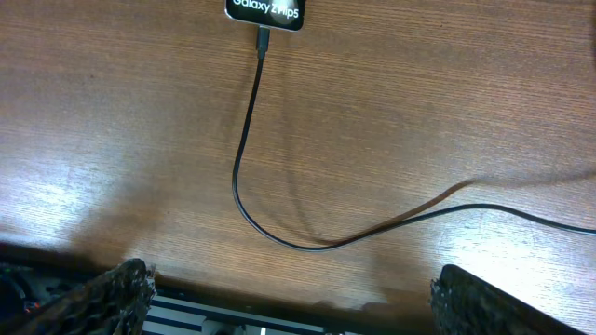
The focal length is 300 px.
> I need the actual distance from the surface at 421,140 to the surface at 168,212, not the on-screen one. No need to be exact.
Roughly 268 mm
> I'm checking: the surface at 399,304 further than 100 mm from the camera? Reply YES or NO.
YES
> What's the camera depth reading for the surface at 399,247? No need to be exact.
Roughly 300 mm
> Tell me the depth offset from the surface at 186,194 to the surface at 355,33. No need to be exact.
Roughly -44 mm
